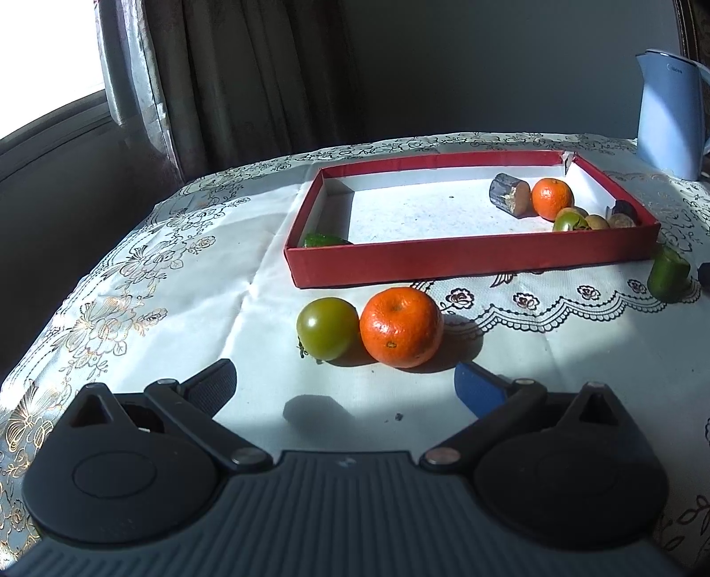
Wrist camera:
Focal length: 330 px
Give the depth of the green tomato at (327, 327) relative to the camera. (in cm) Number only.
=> 17.1
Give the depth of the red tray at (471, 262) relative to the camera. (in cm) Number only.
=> 21.4
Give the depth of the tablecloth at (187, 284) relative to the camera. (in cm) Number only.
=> 27.8
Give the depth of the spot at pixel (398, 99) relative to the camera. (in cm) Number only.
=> 113.3
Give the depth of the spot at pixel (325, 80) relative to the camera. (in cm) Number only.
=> 100.6
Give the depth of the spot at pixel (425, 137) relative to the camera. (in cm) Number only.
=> 55.7
